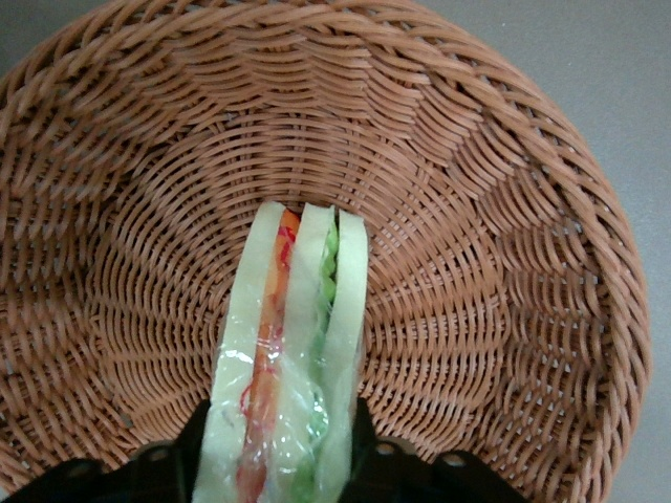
what depth is the basket seen at (503, 210) at
(in cm)
16.7 cm
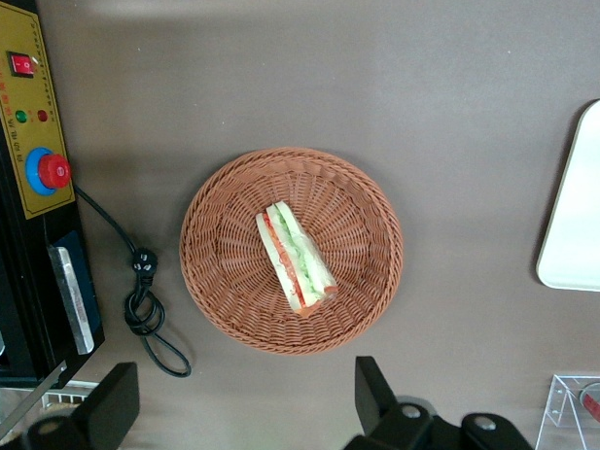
what depth is the sandwich seen at (295, 258) at
(in cm)
45.7 cm
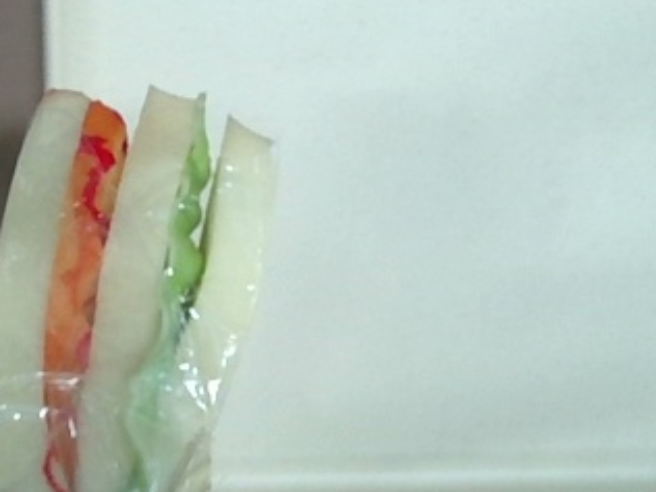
what depth is the tray seen at (520, 88) at
(in cm)
31.5 cm
